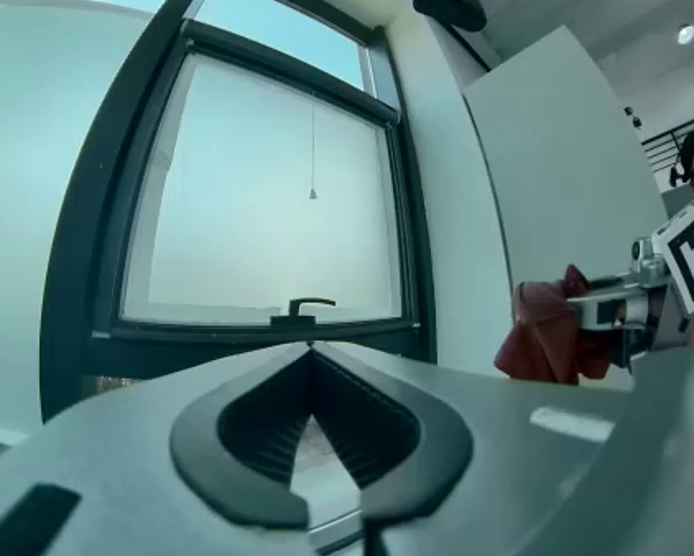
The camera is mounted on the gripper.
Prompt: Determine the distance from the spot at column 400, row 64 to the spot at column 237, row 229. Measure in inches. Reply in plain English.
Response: About 41.9 inches apart.

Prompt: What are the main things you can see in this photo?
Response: A dark-framed window with a handle and a pull cord, a gripper's jaws, a reddish cloth, another robotic-looking device holding it, and pale walls.

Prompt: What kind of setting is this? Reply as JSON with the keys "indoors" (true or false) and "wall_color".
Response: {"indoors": true, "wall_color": "white"}

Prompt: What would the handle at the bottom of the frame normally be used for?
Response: Opening and closing the window

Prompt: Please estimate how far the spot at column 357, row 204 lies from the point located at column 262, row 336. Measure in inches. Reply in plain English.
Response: They're about 21.1 inches apart.

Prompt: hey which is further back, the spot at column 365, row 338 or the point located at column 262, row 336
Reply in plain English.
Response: The spot at column 365, row 338, it's more distant.

